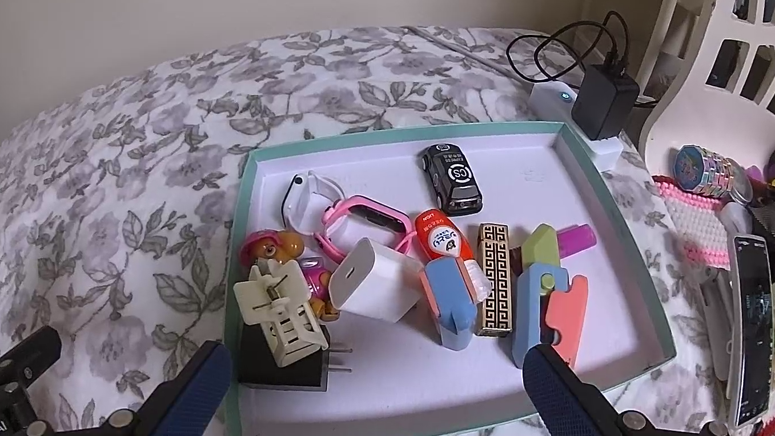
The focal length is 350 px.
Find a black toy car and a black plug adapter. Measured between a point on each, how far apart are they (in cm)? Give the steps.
Black toy car: at (445, 164), depth ≈ 26.2 cm
Black plug adapter: at (607, 95), depth ≈ 23.5 cm
Gap across the image ≈ 16.1 cm
Depth gap = 26.2 − 23.5 = 2.7 cm
Distance = √(gap across the image² + depth gap²) = √(16.1² + 2.7²) = 16.3 cm
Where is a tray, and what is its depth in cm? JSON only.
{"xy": [407, 388], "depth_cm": 20.3}
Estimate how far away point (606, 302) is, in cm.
22.1
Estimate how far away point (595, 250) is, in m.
0.246
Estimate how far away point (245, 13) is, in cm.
45.6
